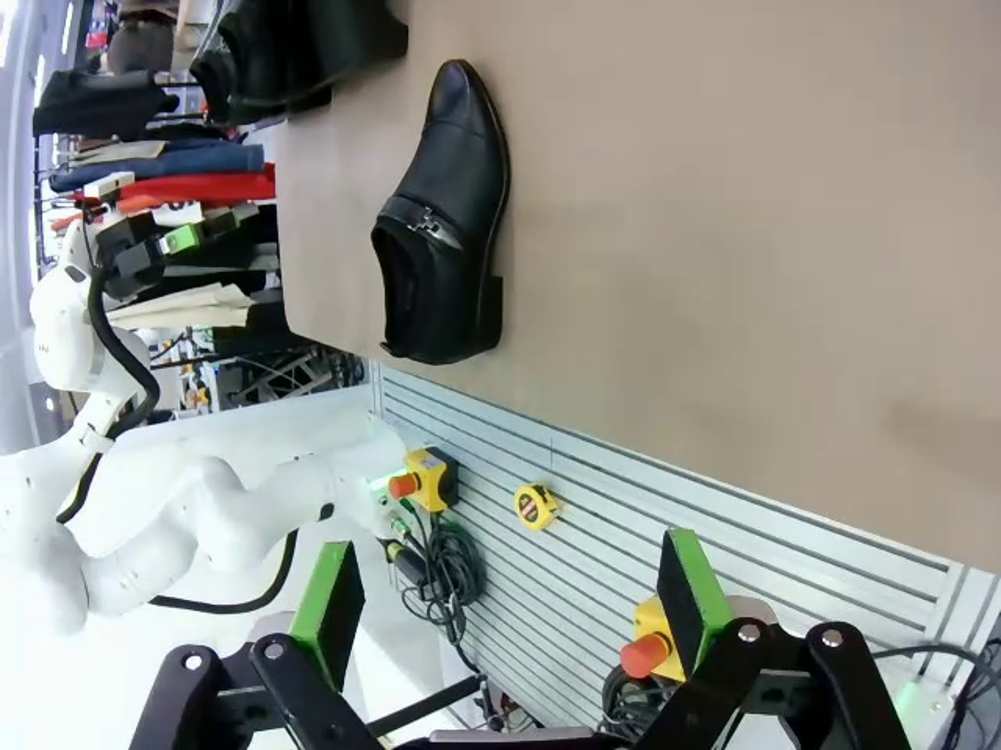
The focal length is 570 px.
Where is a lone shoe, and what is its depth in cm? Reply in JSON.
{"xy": [448, 217], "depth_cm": 44.8}
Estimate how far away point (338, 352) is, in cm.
330.7
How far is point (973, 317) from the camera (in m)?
0.207
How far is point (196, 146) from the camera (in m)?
1.553
